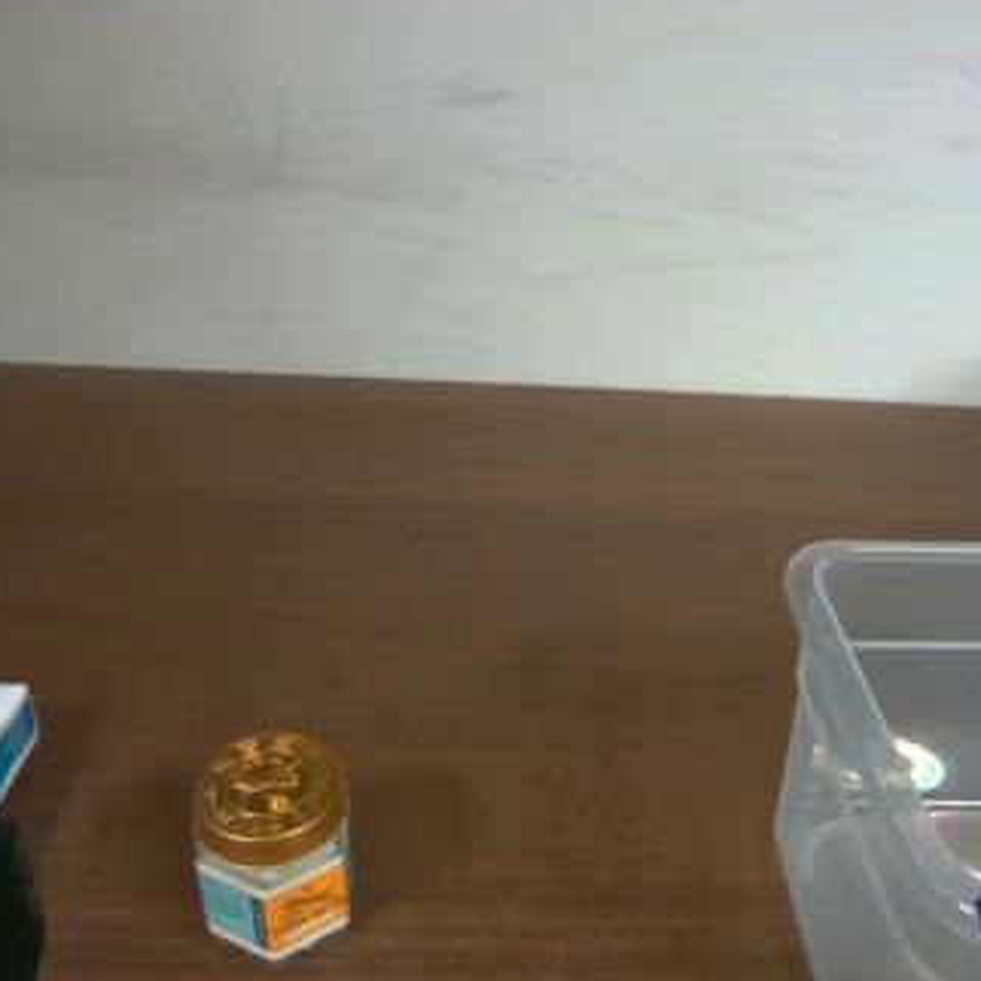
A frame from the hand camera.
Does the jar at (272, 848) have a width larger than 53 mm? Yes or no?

no

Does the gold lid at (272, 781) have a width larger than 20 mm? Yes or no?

yes

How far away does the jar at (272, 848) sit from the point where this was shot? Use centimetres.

Approximately 25 cm.

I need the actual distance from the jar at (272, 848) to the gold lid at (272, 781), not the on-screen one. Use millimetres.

Around 19 mm, point to point.

